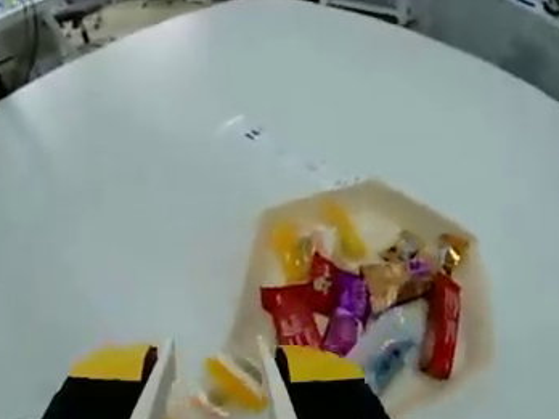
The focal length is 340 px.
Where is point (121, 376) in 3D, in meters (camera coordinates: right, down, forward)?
(-0.039, 0.045, 0.074)

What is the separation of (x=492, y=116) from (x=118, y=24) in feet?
12.022

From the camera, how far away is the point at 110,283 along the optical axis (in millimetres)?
257

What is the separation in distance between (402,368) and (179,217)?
234 millimetres

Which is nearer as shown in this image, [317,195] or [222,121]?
[317,195]

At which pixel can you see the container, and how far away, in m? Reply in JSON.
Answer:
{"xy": [378, 301], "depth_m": 0.236}

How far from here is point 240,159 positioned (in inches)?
14.49

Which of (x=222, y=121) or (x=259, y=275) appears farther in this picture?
(x=222, y=121)

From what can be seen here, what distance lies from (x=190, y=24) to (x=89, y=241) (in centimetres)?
61.6

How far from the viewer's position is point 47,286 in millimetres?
246

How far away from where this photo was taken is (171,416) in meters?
0.183

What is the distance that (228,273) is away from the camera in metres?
0.275

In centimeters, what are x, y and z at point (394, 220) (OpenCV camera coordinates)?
(10.6, 1.1, 30.2)

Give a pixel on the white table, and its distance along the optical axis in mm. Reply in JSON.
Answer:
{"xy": [50, 227], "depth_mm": 290}

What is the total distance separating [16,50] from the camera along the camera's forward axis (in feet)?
5.646

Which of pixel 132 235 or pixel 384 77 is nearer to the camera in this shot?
pixel 132 235

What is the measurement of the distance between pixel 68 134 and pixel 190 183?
21.9 cm

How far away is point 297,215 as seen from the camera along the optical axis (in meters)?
0.285

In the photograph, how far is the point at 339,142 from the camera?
397 mm
